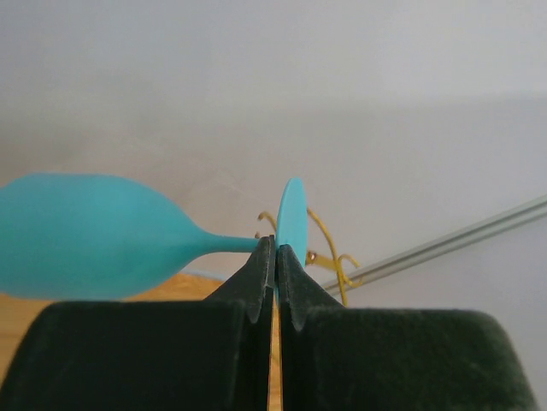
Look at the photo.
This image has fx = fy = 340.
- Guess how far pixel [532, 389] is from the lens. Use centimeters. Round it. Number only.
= 57
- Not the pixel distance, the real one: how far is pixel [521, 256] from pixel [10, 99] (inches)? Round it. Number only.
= 31
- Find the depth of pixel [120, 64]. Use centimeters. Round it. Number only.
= 25
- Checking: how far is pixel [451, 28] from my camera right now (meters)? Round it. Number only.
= 0.28
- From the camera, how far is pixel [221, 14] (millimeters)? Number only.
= 233
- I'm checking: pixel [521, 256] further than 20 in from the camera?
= yes
